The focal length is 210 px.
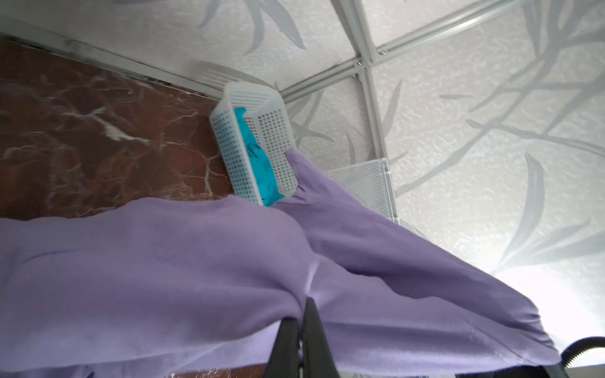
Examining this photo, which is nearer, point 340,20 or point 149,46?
point 149,46

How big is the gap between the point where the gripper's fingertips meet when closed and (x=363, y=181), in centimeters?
57.6

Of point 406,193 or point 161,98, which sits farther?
point 406,193

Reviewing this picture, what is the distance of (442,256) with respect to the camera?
147 millimetres

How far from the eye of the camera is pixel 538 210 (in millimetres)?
521

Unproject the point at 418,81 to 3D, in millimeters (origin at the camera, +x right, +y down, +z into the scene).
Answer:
(319, -271, 575)

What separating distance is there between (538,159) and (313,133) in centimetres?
58.0

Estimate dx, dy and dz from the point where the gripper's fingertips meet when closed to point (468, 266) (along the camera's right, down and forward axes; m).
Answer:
(0.117, 0.000, 0.053)

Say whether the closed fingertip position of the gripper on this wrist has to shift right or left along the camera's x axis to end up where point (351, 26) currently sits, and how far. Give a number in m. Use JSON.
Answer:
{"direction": "right", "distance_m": 0.099}

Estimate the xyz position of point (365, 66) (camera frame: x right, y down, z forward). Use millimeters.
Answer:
(180, -320, 596)

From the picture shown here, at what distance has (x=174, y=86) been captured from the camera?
18.27 inches

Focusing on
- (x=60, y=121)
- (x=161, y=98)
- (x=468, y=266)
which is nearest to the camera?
(x=468, y=266)

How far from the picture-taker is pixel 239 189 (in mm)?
535

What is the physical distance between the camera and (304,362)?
6.7 cm

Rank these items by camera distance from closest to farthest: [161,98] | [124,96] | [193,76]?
1. [124,96]
2. [161,98]
3. [193,76]

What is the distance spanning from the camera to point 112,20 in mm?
326

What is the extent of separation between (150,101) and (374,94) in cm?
54.9

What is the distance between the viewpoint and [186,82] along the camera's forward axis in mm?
493

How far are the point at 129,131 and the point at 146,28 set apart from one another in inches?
6.43

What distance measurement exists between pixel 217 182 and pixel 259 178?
0.359ft

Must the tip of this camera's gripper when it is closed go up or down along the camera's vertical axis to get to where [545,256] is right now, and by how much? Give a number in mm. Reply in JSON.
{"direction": "down", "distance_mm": 109}

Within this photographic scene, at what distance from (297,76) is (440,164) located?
1.576 ft

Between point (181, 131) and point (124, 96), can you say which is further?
point (181, 131)

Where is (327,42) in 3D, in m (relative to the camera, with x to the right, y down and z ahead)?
(0.064, -0.333, 0.519)

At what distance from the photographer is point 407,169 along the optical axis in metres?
0.62

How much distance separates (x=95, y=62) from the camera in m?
0.34

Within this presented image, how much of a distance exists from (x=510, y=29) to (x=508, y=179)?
1.076 feet
